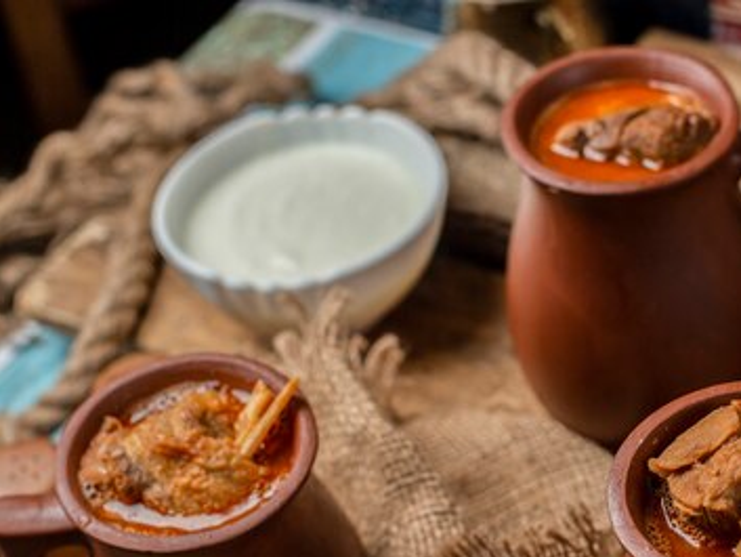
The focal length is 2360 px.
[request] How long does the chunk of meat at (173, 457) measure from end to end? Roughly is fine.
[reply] ~2 inches
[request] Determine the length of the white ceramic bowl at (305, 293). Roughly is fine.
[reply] ~5 inches
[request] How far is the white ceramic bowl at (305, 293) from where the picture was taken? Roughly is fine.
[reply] ~37 inches
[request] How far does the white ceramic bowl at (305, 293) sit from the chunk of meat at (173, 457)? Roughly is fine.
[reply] ~7 inches
